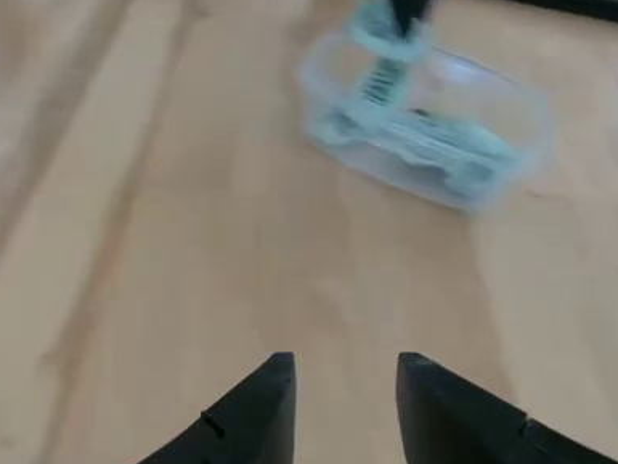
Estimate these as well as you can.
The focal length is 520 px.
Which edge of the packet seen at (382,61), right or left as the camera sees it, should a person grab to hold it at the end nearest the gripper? left
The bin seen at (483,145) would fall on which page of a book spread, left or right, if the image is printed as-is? right
